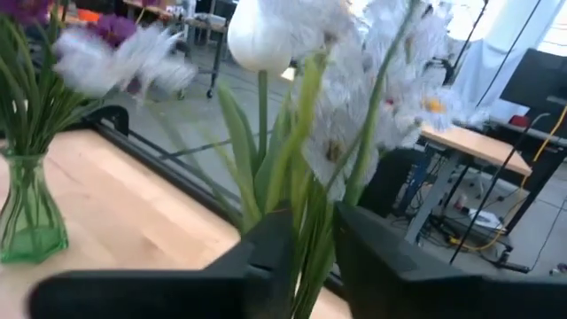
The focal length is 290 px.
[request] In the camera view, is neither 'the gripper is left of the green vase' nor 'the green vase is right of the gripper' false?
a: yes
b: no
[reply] b: no
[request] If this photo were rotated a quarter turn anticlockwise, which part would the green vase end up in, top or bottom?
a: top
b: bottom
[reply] b: bottom
